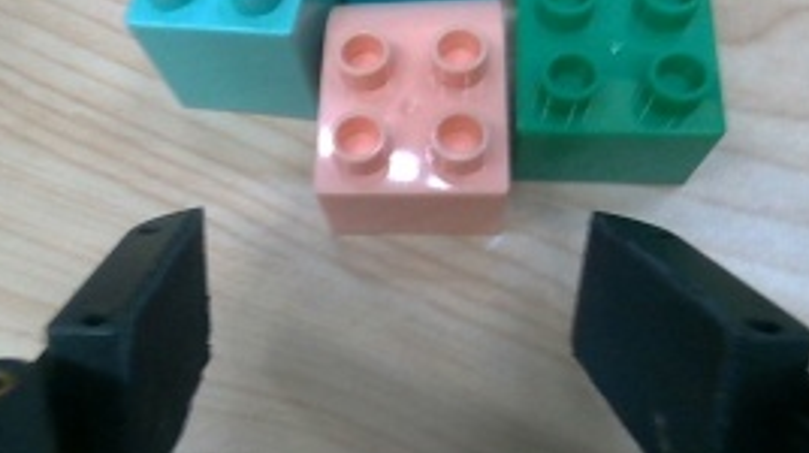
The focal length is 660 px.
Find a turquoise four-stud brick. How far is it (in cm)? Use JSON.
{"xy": [227, 10], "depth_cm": 11.3}
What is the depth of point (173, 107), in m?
0.143
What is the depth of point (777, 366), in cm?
6.1
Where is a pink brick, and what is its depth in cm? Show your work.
Pixel: (412, 125)
Opposite edges: (412, 4), (412, 231)
Size in the image = 231 - 4 = 227 px
Physical size ≈ 4.1 cm
Distance from the camera = focal length · physical size / size in the image = 660 · 4.1 / 227 = 11.9 cm
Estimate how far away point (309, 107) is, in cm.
13.1
